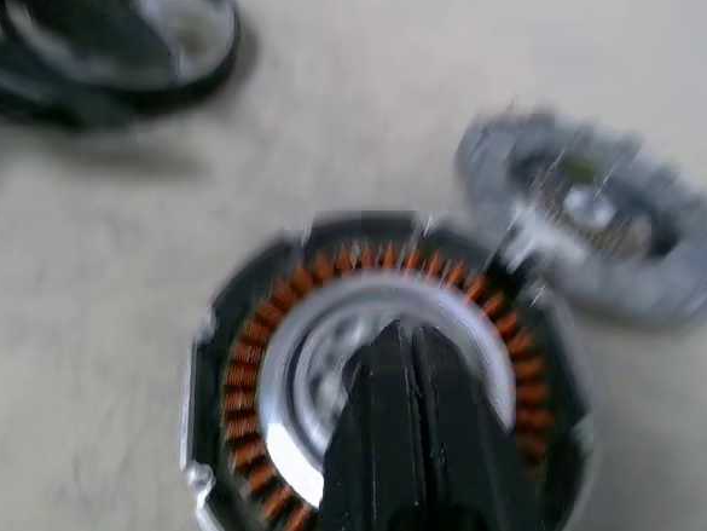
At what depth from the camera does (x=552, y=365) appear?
104 millimetres

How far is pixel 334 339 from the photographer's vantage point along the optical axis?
106mm

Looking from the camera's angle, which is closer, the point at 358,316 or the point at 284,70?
the point at 358,316

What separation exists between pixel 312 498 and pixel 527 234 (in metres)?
0.08

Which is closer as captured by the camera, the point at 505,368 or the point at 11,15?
the point at 505,368

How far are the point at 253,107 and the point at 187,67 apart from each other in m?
0.03

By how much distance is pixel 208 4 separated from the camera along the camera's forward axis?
0.681 feet

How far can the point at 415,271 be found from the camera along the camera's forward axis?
11.4 centimetres

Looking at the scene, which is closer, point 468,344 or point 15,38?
point 468,344

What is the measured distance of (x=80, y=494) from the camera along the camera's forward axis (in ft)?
0.35

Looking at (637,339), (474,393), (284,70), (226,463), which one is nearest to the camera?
(474,393)

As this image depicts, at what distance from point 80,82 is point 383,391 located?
0.13 metres

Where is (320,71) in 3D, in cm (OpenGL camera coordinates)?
(-1.3, 8.0, -19.6)

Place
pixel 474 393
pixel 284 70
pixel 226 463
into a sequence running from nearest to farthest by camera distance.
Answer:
pixel 474 393 → pixel 226 463 → pixel 284 70

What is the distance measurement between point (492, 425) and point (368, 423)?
0.02 m

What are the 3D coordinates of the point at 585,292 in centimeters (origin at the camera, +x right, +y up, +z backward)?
(6.0, -0.7, -12.3)

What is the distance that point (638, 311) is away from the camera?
124 mm

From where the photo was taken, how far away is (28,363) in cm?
12.6

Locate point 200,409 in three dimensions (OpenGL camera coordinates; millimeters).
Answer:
(-34, -32, -106)

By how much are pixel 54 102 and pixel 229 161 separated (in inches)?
2.11

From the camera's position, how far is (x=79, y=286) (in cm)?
13.9

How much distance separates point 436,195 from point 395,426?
106 millimetres

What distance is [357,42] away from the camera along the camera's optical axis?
0.681ft
